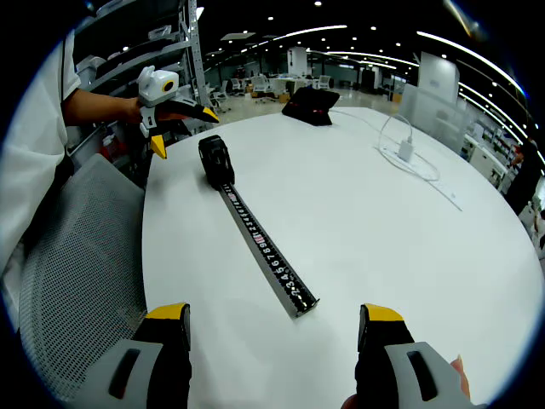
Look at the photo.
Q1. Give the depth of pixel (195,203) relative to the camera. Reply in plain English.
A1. Close to 28.2 cm.

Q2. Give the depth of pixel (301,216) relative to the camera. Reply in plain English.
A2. Close to 25.1 cm.

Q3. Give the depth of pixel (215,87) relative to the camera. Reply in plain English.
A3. Close to 431.6 cm.

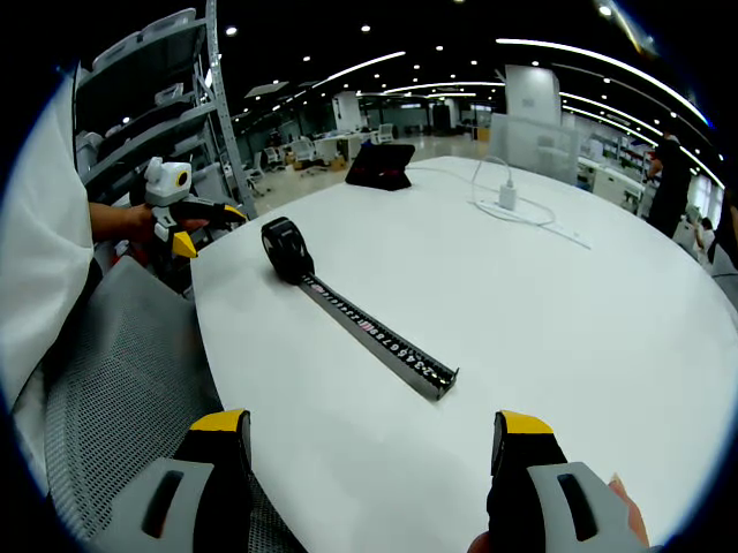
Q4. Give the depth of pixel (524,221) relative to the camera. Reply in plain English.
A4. Close to 39.6 cm.

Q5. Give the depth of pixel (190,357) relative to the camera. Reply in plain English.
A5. Close to 25.4 cm.

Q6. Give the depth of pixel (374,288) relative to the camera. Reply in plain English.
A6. Close to 30.0 cm.

